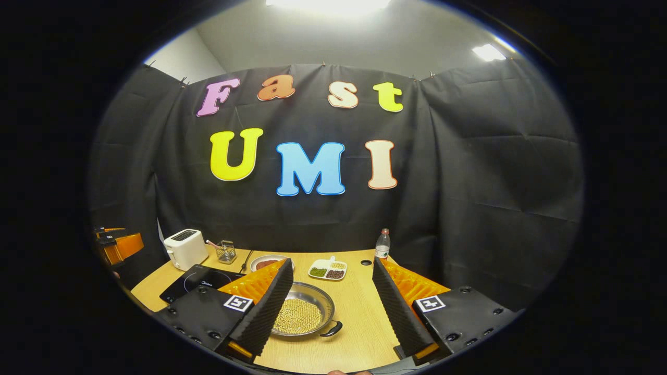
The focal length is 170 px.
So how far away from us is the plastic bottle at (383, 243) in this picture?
approx. 664 mm

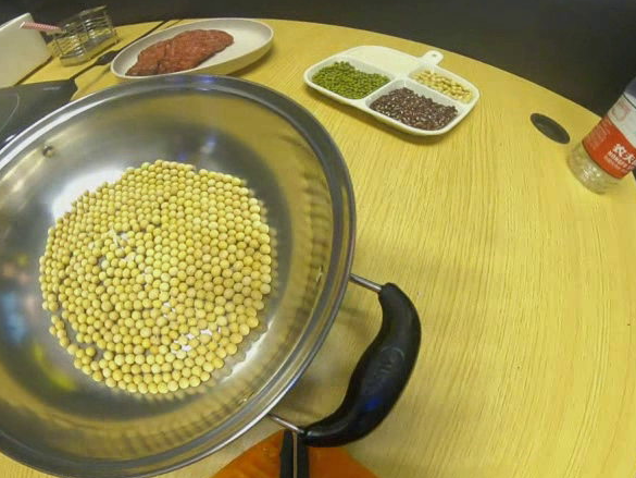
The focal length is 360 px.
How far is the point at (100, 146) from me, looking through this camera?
approx. 230 mm

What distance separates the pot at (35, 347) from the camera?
approx. 161 mm

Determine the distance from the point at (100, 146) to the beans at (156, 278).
approx. 138 mm

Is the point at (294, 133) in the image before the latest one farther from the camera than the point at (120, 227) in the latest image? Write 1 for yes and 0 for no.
1

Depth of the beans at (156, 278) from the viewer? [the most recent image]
approx. 196 mm

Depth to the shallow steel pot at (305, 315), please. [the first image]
approx. 392 mm

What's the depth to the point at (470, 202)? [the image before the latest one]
approx. 632 mm

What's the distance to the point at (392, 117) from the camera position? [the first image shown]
approx. 870 mm

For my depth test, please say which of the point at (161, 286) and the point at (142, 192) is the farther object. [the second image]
the point at (142, 192)

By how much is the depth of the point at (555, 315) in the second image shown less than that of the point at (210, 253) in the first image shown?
457 mm

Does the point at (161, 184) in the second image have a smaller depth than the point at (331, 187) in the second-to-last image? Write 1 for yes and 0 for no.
1

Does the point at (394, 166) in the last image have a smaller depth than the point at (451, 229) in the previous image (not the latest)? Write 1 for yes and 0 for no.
1

